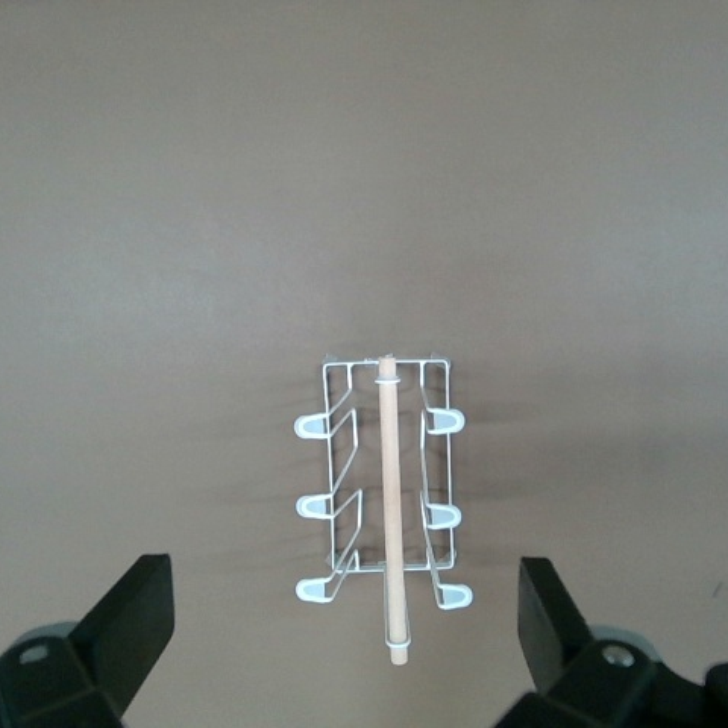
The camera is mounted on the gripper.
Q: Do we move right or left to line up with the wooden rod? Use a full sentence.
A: To center on the wooden rod, the arm must translate right.
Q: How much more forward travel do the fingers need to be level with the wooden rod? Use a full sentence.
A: In the pointing direction, the distance still to close between the jaws and the wooden rod is 298 mm.
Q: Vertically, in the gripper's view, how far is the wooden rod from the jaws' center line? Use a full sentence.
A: Relative to where the jaws point in the wrist view, the wooden rod is 41 mm up.
